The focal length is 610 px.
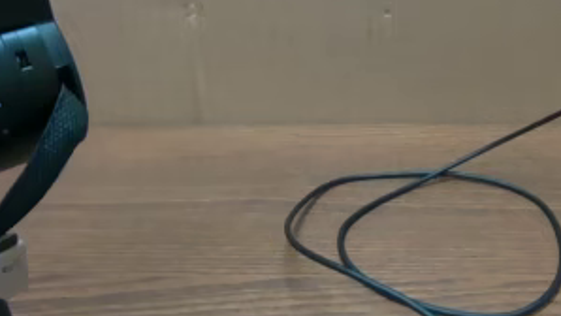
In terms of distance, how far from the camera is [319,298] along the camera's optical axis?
15.55 inches

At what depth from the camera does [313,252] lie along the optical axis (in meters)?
0.440

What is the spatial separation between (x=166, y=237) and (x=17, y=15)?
0.288 meters

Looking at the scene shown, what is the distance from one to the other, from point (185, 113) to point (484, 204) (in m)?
0.333

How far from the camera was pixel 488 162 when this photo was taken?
53.9 cm

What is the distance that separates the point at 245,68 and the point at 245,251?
0.800 feet

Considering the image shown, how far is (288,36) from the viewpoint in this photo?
611mm

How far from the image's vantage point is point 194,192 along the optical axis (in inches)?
20.85

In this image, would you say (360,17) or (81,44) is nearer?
(360,17)

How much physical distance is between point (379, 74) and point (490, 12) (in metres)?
0.125

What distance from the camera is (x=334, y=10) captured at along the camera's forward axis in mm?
593

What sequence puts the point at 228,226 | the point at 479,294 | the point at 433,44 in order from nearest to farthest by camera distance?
the point at 479,294, the point at 228,226, the point at 433,44

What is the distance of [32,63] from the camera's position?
0.663ft

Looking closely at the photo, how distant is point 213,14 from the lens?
0.612 meters

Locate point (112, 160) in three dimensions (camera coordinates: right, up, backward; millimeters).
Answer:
(-156, -2, -599)

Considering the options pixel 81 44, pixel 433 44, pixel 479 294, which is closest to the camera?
pixel 479 294

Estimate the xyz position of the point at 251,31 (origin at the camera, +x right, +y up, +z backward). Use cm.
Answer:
(-2.7, 12.7, -61.4)

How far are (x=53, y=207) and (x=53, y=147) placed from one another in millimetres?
342

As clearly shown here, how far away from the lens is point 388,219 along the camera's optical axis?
0.470 metres

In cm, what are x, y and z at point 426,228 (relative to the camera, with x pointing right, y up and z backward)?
(11.1, -5.3, -45.5)

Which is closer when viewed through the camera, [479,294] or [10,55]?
[10,55]

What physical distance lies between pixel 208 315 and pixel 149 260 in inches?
3.07

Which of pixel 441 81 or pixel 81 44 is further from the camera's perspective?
pixel 81 44
